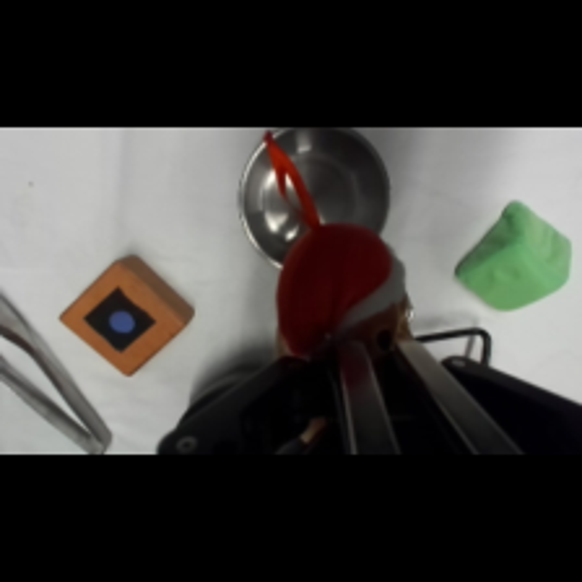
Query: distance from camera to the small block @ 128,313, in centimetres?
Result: The camera sees the small block @ 128,313 at a depth of 30.5 cm.
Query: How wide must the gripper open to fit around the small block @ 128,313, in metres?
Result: The real width of the small block @ 128,313 is roughly 0.094 m.
